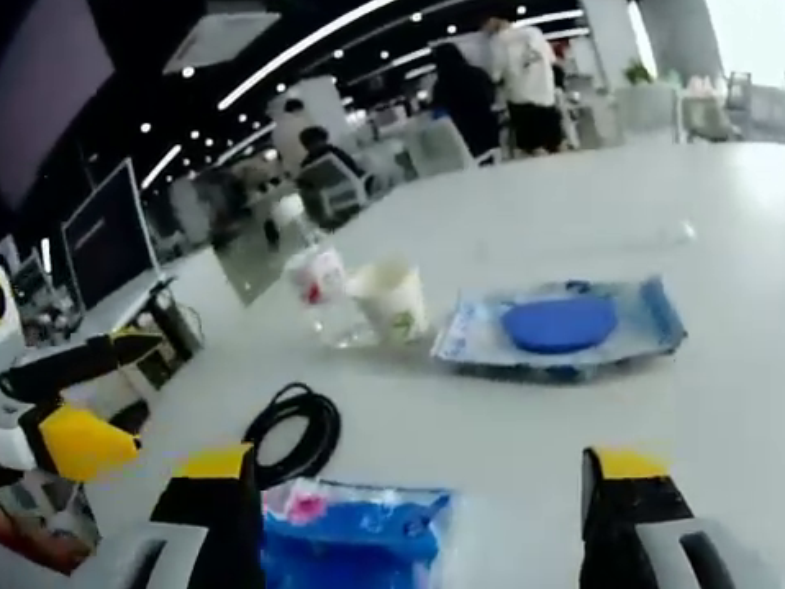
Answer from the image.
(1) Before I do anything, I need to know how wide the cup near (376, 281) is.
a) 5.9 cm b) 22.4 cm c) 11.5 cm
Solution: a
